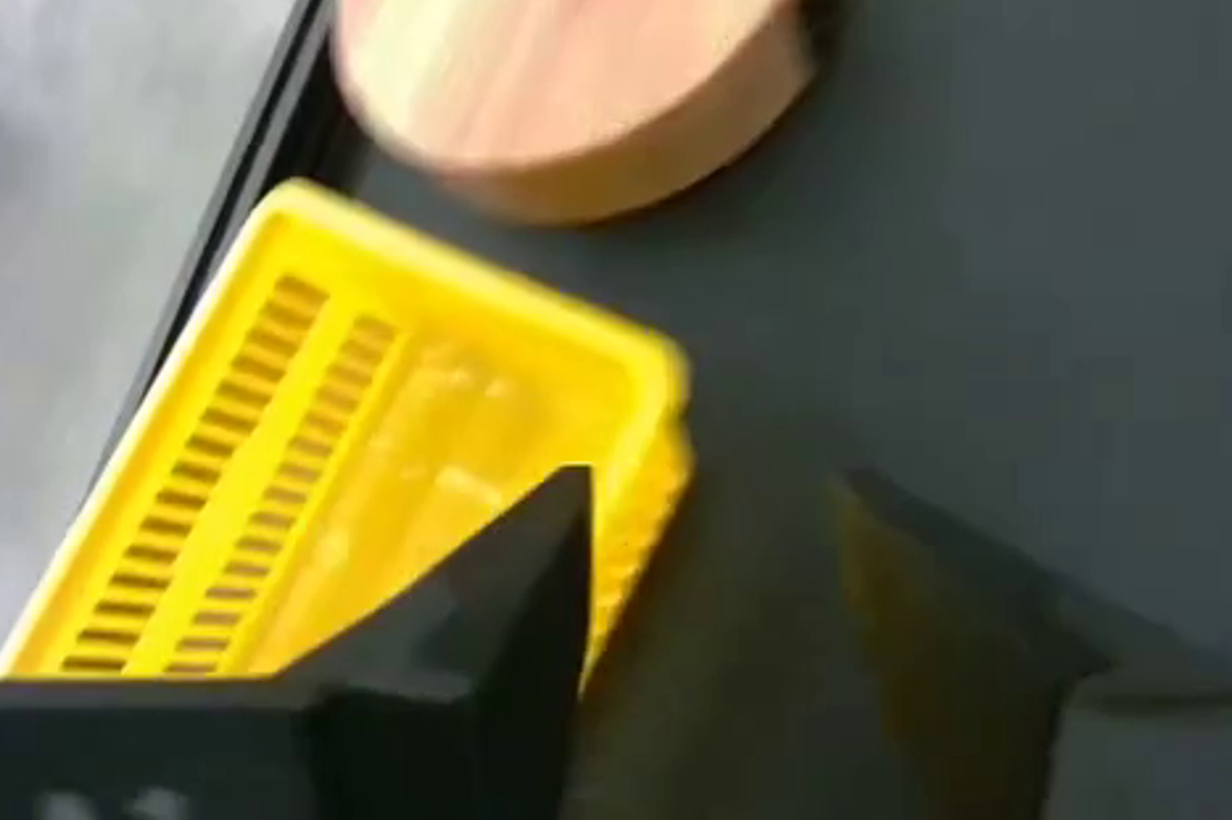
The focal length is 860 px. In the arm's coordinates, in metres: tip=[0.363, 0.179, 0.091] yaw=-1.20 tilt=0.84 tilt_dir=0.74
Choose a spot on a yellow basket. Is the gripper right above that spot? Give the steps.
Yellow basket: at (383, 386)
Where the gripper would land: (842, 599)
Error right in the picture ≈ -0.117 m
Error up in the picture ≈ 0.061 m
Picture right, in the arm's axes = (cos(yaw), sin(yaw)) = (cos(-1.20), sin(-1.20)) = (0.362, -0.932)
Picture up, in the arm's axes = (-sin(yaw), cos(yaw)) = (0.932, 0.362)
Move = error right × picture right + error up × picture up = -0.117 × (0.362, -0.932) + 0.061 × (0.932, 0.362) = (0.014, 0.131) m
Goal = tip + move = (0.363, 0.179) + (0.014, 0.131) = (0.377, 0.310) m
Length of the move = √(0.014² + 0.131²) = 0.132 m
Lined up (within 0.02 m)? 0.132 ≥ 0.02, so no
